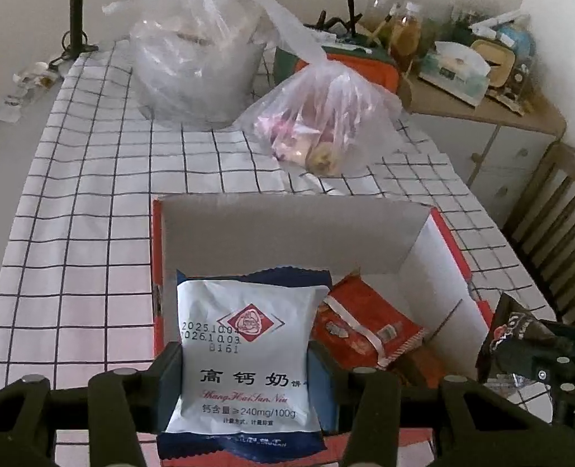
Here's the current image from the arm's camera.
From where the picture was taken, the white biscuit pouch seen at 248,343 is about 0.145 meters away.
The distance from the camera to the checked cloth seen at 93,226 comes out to 0.438 meters.
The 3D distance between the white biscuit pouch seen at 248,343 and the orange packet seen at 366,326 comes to 0.252 meters.
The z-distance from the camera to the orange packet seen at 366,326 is 0.377 meters.
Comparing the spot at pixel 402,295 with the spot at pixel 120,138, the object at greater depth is the spot at pixel 120,138.
